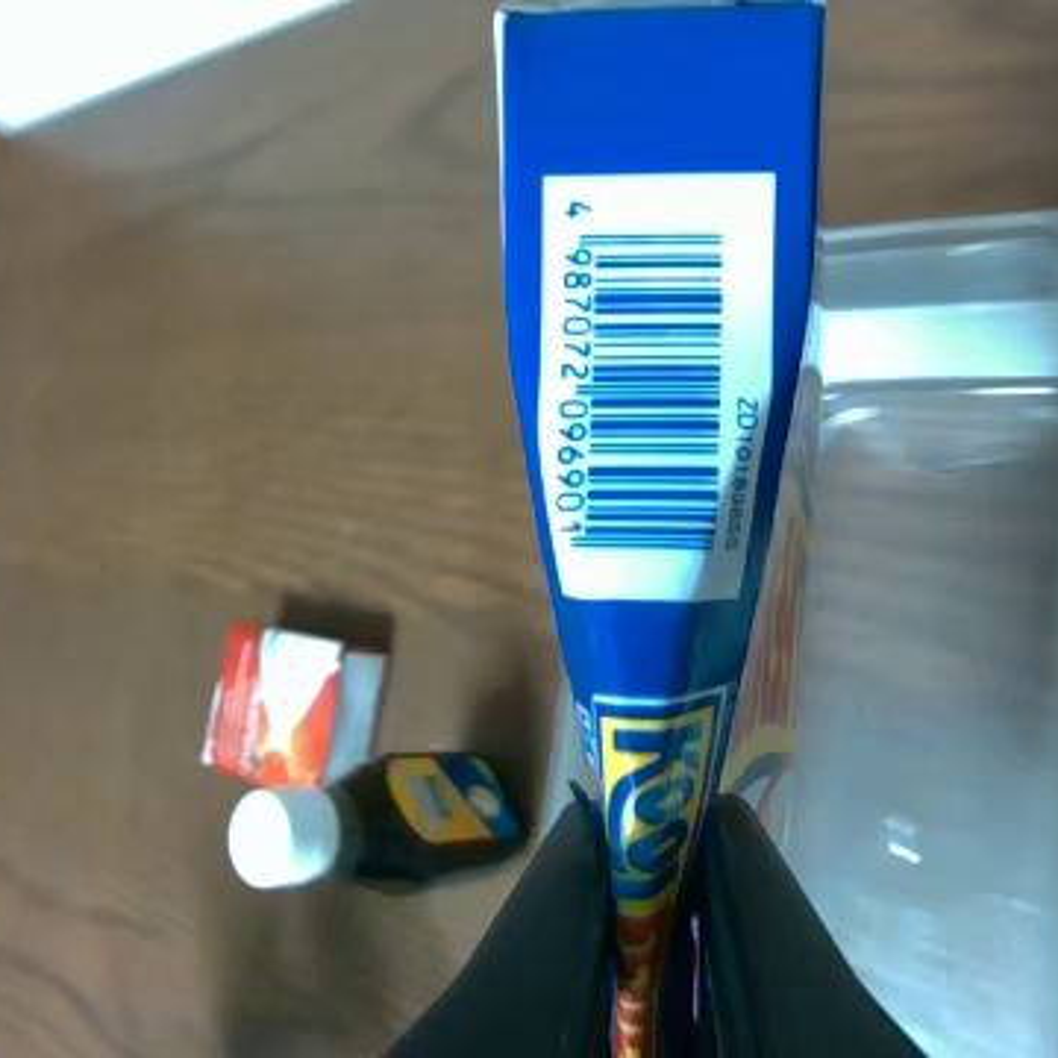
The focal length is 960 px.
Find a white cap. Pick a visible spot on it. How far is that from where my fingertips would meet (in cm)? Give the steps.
Where the fingertips would meet: at (653, 875), depth ≈ 9.5 cm
White cap: at (283, 833), depth ≈ 29.2 cm
Forward = object depth - fingertip depth = 29.2 - 9.5 = 19.7 cm
Right of the fingertips ≈ -11.4 cm
Down from the fingertips ≈ 6.0 cm
Total distance = √(forward² + right² + down²) = √(19.7² + (-11.4)² + 6.0²) = 23.5 cm
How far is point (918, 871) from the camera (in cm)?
29.6
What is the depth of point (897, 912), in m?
0.30
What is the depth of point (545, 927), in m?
0.07
